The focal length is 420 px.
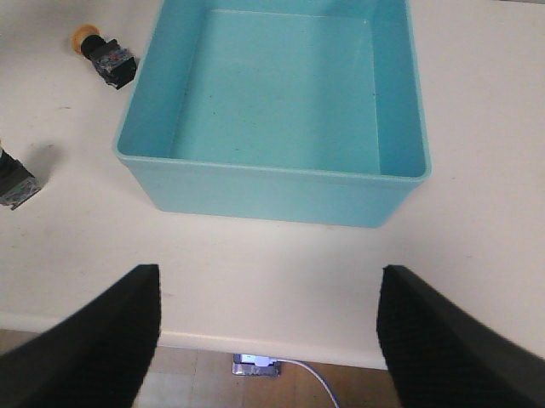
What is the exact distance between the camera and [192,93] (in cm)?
47.1

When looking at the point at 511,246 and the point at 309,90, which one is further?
the point at 309,90

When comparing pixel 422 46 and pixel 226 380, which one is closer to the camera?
pixel 422 46

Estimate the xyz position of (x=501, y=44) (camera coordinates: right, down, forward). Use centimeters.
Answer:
(29.1, -18.9, 53.3)

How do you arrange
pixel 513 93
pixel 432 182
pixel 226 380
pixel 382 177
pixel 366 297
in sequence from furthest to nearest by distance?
pixel 226 380, pixel 513 93, pixel 432 182, pixel 366 297, pixel 382 177

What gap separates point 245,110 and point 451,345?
0.406m

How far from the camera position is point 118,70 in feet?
1.498

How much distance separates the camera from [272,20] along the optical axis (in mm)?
532

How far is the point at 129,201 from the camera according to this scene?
16.10 inches

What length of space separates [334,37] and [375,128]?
5.69 inches

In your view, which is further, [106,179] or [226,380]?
[226,380]

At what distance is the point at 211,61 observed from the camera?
1.625 ft

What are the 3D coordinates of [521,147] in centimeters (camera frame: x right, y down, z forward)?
(27.3, -5.1, 45.9)

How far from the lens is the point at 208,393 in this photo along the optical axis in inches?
37.92

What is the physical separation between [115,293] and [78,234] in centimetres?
33.0

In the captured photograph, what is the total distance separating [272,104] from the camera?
46.6cm

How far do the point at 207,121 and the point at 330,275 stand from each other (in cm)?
20.9

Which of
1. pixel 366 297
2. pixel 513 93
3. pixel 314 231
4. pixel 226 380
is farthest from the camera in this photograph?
pixel 226 380

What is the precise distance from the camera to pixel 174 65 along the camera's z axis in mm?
441

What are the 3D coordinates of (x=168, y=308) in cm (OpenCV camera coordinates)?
(-8.7, 9.9, 36.3)

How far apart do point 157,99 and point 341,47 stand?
241 millimetres

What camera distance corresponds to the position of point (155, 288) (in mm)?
109

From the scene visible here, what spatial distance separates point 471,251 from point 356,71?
23.6 centimetres
